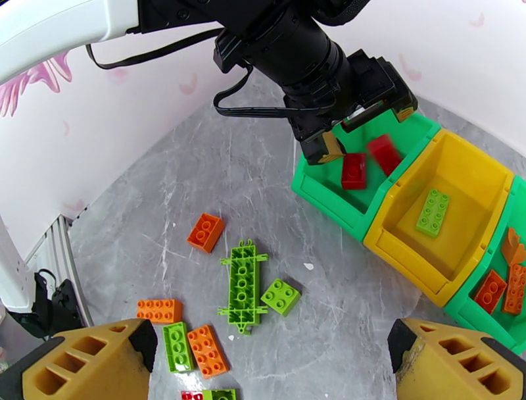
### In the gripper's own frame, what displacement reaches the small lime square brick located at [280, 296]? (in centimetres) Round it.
right by 1 cm, down by 14 cm and forward by 16 cm

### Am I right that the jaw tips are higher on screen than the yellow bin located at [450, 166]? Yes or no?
no

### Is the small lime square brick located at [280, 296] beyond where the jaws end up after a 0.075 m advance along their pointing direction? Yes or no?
yes

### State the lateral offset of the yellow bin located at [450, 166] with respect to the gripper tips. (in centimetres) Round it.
right by 24 cm

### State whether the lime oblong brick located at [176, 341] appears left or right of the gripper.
left

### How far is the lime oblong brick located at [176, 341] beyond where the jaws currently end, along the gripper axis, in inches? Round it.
around 5 in

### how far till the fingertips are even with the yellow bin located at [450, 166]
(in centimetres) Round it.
around 24 cm

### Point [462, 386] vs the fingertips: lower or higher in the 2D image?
lower

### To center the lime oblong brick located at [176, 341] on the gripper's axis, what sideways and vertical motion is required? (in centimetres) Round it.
left by 12 cm and down by 21 cm

